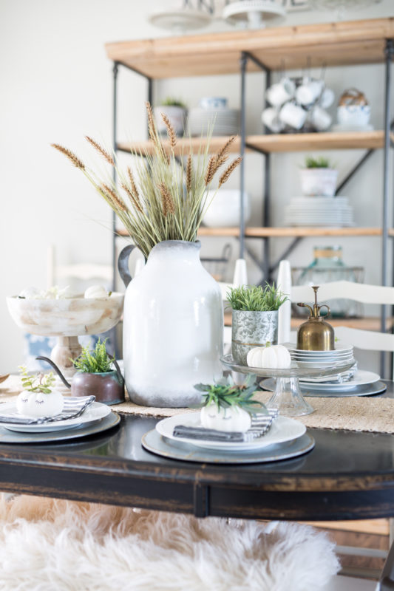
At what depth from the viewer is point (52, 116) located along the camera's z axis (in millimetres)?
3500

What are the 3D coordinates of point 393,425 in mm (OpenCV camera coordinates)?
(317, 211, 1098)

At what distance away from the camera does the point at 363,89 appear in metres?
3.02

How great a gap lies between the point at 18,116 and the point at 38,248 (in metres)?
0.70

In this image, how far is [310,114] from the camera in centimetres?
284

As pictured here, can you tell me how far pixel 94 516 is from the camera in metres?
1.14

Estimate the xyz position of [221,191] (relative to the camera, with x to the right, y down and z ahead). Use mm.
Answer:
(105, -446, 2924)

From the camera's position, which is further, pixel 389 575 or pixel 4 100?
pixel 4 100

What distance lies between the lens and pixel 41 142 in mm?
3529

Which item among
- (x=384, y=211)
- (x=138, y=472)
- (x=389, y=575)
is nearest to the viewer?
(x=138, y=472)

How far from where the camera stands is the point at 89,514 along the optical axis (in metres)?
1.15

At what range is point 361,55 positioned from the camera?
287cm

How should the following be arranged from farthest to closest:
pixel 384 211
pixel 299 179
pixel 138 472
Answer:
pixel 299 179 → pixel 384 211 → pixel 138 472

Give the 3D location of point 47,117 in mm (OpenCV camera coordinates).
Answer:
(-770, -917, 3508)

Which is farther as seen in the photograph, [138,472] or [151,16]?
[151,16]

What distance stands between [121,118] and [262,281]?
1.07 m

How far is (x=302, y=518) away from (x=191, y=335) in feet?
1.47

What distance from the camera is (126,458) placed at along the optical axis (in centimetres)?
91

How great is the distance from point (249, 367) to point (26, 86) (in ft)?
9.41

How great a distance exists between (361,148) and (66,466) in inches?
96.4

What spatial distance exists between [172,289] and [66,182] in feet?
7.96

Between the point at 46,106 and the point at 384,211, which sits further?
the point at 46,106

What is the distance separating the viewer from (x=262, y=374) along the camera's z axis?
3.65 ft
